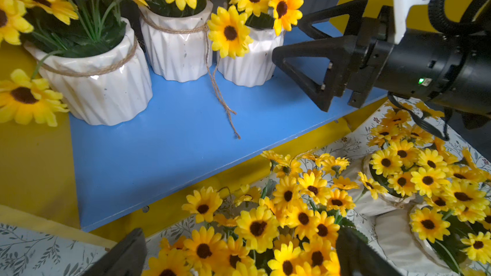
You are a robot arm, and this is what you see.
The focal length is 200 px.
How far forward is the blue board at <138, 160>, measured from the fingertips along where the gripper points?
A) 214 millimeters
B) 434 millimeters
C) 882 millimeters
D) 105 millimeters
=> D) 105 millimeters
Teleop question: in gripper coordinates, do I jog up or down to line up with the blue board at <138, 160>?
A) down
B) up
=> A) down
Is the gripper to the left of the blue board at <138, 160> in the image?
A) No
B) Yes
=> A) No
